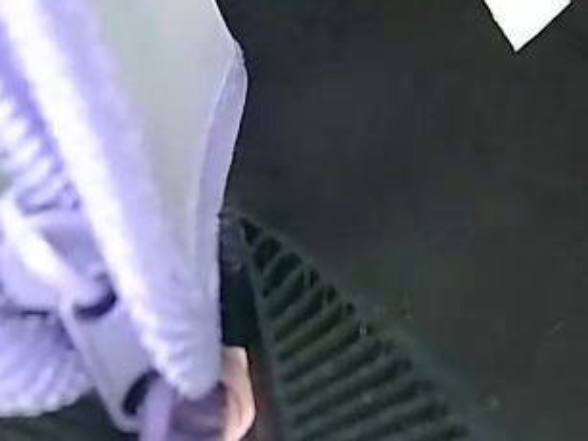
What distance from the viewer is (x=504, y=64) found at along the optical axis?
28.2 cm

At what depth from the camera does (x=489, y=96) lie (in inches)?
11.19

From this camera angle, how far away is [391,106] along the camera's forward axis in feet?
0.92

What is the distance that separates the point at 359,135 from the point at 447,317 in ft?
0.23

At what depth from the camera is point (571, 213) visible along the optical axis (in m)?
0.30

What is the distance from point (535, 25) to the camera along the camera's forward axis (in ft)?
0.92

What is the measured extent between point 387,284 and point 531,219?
0.173 feet

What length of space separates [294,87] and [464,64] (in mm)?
56

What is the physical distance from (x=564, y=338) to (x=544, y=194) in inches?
2.02

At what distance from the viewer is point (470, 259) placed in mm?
297

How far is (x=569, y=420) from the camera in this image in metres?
0.32

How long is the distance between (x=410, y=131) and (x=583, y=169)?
0.06 meters

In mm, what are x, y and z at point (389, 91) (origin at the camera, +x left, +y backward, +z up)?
(-31, -278, 41)

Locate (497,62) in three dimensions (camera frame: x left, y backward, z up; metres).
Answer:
(-0.066, -0.282, 0.051)

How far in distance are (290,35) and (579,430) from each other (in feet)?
0.56

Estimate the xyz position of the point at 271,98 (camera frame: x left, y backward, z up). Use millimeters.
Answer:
(7, -272, 38)

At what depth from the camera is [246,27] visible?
0.27 m

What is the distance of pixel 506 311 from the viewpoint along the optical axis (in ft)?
1.00
